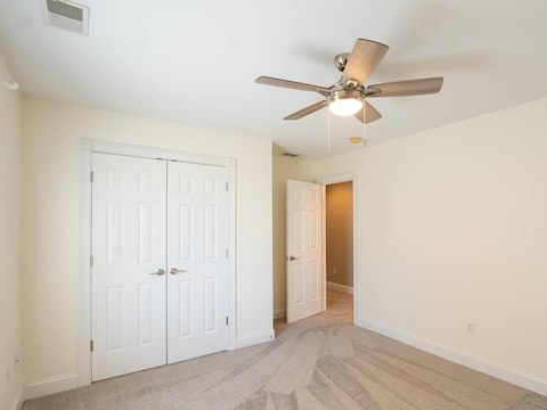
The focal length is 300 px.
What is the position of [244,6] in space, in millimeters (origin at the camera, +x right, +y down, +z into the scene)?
(-131, -957, 1461)

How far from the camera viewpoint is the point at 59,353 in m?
2.74

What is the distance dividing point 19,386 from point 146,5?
9.50 feet

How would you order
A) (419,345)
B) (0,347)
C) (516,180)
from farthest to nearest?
1. (419,345)
2. (516,180)
3. (0,347)

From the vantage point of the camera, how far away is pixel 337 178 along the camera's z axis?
4430 millimetres

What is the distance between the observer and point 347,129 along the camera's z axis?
10.5 ft

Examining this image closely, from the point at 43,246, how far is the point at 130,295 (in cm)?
81

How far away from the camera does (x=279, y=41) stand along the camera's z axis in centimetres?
171

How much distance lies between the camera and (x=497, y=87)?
210 centimetres

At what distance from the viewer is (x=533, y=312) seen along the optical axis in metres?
2.30

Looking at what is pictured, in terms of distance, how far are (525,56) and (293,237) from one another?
3.23 m

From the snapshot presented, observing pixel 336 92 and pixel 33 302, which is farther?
pixel 33 302

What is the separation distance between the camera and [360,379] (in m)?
2.63

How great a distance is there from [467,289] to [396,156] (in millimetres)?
1704

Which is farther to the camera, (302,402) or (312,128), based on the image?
(312,128)

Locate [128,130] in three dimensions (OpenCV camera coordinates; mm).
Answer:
(-1360, -712, 3022)

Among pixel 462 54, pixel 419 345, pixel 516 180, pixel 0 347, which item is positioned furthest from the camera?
pixel 419 345

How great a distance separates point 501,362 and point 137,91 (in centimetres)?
391

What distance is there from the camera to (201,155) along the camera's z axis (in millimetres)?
3339

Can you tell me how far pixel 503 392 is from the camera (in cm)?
229

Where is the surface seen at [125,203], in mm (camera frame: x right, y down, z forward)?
(-1376, -16, 3014)

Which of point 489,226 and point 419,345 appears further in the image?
point 419,345

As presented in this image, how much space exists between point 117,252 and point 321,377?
2223mm
